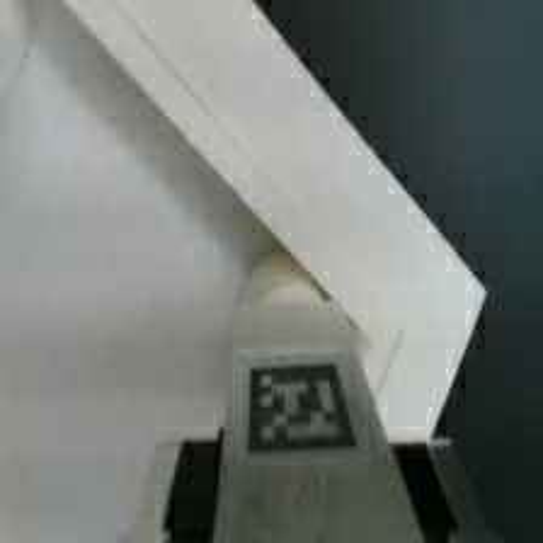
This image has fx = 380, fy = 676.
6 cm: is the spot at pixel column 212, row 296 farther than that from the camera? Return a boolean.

True

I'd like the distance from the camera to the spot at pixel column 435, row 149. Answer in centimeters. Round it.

14 cm

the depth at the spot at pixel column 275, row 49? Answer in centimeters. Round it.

10 cm

